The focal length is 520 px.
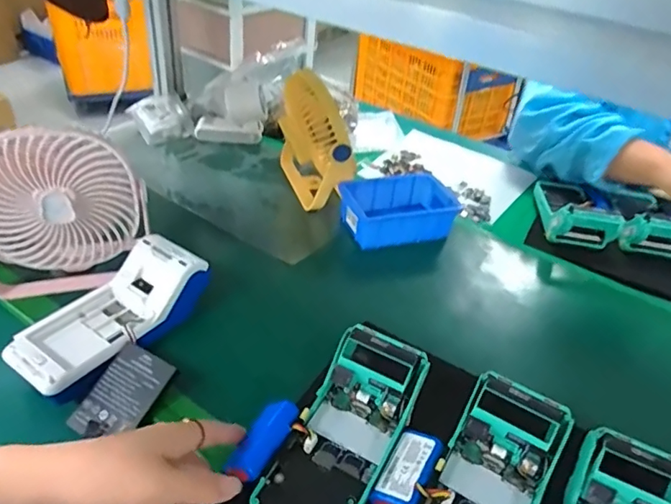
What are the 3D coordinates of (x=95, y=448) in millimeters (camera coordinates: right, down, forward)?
(-148, 121, 319)

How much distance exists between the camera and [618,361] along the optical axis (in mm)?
939

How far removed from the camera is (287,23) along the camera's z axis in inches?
37.61

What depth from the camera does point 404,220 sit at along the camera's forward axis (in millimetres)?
669

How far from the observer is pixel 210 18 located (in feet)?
3.227

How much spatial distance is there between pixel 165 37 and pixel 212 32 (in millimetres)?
111

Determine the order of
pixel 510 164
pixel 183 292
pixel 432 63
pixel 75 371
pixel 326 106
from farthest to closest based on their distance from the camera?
pixel 432 63
pixel 510 164
pixel 326 106
pixel 183 292
pixel 75 371

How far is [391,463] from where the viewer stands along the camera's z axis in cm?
40.5

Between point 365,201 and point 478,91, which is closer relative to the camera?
point 365,201

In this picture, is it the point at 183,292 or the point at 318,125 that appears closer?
the point at 183,292

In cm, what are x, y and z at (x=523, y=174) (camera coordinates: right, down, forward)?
(33.2, -13.7, 91.6)

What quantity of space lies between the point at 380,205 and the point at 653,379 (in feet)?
1.916

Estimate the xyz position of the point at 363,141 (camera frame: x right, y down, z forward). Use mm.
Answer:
(54, -214, 1004)

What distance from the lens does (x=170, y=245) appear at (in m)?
0.549

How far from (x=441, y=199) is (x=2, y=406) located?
0.560 m

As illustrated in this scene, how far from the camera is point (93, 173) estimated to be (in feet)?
1.715

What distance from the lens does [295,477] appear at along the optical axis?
0.393m

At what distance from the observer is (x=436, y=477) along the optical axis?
393 millimetres

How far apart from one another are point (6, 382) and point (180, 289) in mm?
191

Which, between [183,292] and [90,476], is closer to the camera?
[90,476]

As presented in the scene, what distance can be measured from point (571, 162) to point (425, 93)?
63.06 inches

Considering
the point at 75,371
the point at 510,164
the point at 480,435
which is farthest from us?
the point at 510,164

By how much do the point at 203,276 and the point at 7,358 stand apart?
0.187 meters
